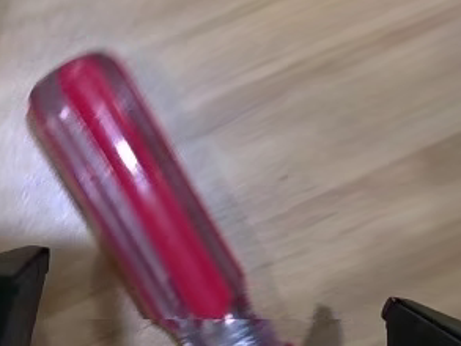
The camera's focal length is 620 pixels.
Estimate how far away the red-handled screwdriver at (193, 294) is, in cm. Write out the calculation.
Real size ≈ 2.3 cm
Edges: (151, 321), (240, 267)
Apparent size = √((240 − 151)² + (321 − 267)²) = 104 px
Depth = focal length × real size / apparent size = 620 × 2.3 / 104 = 13.7 cm
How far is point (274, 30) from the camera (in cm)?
15.4
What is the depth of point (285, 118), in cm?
15.4
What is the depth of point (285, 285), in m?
0.155
